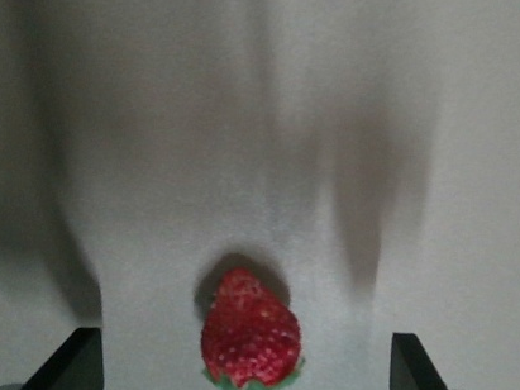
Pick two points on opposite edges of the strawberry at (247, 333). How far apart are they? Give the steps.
Physical size ~ 2.8 cm
Edges: (201, 333), (300, 333)
Size in pixels = 300 - 201 = 99 px
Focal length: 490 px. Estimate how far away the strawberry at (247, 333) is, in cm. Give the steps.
Distance = focal length * physical size / size in pixels = 490 * 2.8 / 99 = 13.9 cm
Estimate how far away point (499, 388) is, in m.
0.187
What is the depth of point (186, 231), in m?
0.146
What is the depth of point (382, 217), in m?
0.153
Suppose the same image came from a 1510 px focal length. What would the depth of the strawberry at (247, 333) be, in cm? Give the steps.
Distance = focal length * physical size / size in pixels = 1510 * 2.8 / 99 = 42.7 cm
